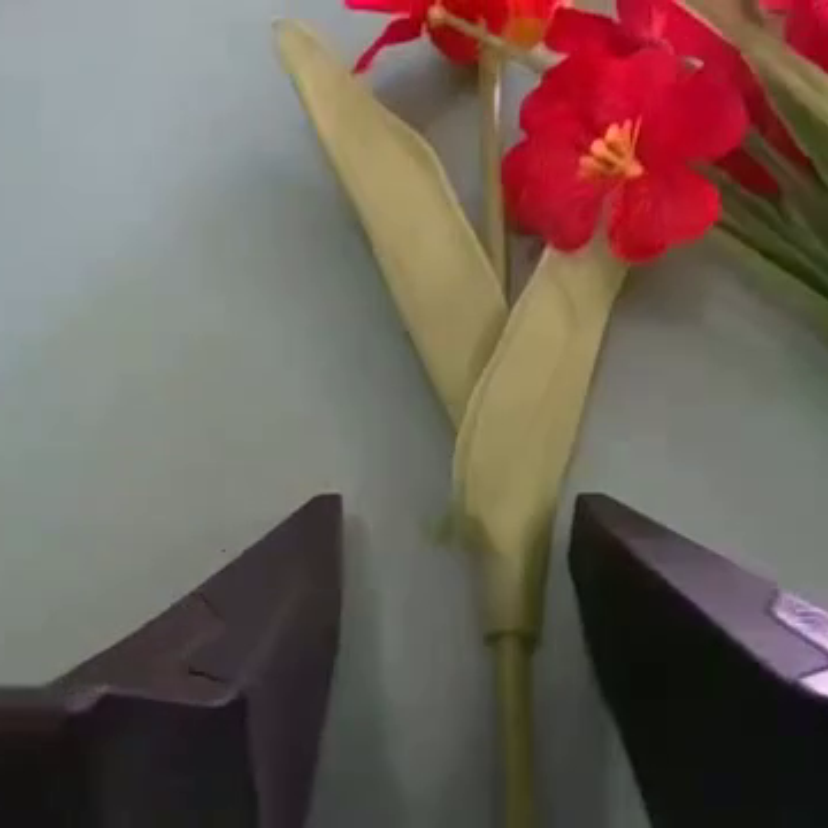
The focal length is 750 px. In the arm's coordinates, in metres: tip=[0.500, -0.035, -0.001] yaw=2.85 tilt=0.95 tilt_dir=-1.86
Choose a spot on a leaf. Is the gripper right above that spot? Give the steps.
Leaf: pixel (442, 284)
Spot straight below the gripper: (477, 531)
Error right in the image: about -0.004 m
Error up in the image: about 0.035 m
Image right, in the arm's axes = (cos(yaw), sin(yaw)) = (cos(2.85), sin(2.85)) = (-0.958, 0.287)
Image up, in the arm's axes = (-sin(yaw), cos(yaw)) = (-0.287, -0.958)
Move = error right * image right + error up * image up = -0.004 * (-0.958, 0.287) + 0.035 * (-0.287, -0.958) = (-0.006, -0.035) m
New position = tip + move = (0.500, -0.035) + (-0.006, -0.035) = (0.494, -0.070) m
Distance to move = sqrt((-0.006)^2 + (-0.035)^2) = 0.036 m
Lined up (within 0.02 m)? 0.036 >= 0.02, so no
